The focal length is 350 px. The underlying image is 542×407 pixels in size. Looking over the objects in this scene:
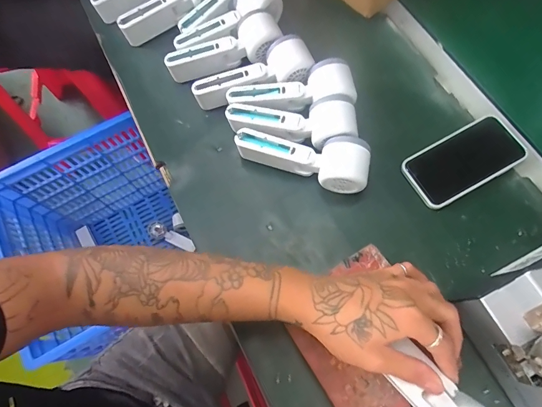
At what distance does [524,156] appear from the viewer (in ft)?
1.42

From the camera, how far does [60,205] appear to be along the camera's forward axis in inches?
41.15

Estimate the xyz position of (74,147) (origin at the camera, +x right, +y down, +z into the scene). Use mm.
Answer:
(-503, -143, 891)

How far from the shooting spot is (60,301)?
0.30 metres

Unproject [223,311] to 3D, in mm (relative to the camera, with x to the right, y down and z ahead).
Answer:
(-43, 99, 317)

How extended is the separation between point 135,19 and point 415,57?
0.41 metres

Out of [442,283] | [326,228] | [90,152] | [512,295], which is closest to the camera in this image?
[512,295]

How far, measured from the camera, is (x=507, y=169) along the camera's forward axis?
0.43m

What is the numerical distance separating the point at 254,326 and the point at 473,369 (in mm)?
242

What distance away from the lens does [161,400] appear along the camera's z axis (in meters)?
0.49

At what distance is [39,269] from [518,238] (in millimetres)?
510

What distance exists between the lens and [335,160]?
0.41 m

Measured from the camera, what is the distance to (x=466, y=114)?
466 mm

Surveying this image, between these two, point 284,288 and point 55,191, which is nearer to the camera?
point 284,288

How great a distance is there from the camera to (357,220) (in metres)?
0.46

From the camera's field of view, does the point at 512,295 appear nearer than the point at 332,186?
Yes

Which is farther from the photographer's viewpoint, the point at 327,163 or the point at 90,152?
the point at 90,152

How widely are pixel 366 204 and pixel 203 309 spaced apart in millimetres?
248

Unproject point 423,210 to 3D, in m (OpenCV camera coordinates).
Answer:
(0.191, 0.009, 0.433)

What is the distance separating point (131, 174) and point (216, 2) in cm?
73.1

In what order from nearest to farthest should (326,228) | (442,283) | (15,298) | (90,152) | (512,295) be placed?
(15,298)
(512,295)
(442,283)
(326,228)
(90,152)

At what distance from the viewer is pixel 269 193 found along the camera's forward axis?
1.572 ft

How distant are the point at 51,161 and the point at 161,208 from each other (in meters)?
0.47
